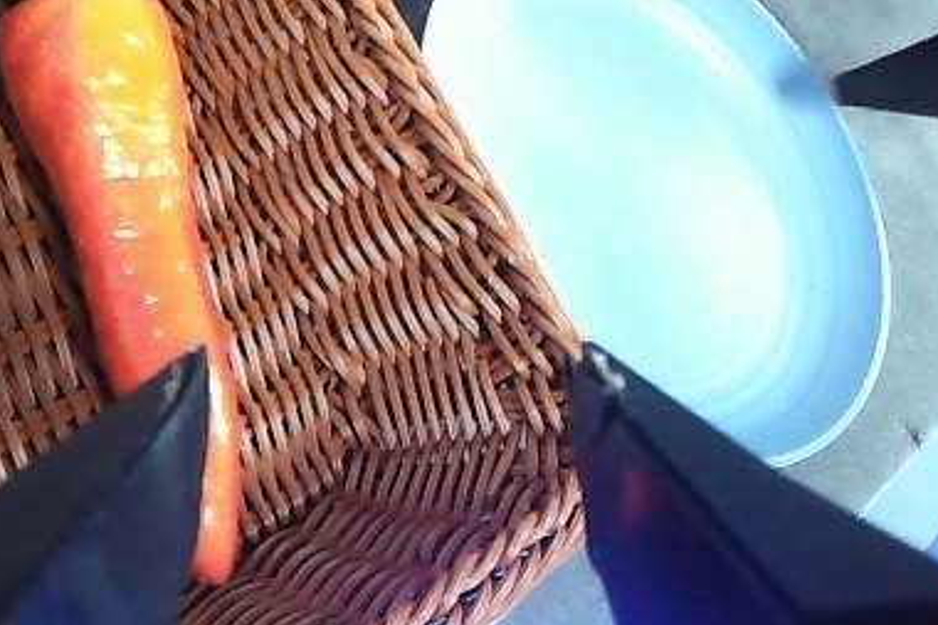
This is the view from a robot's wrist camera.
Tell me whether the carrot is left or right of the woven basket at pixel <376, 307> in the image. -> left
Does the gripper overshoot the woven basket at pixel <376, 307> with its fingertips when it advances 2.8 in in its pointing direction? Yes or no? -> no
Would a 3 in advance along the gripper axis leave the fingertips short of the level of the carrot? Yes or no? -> yes
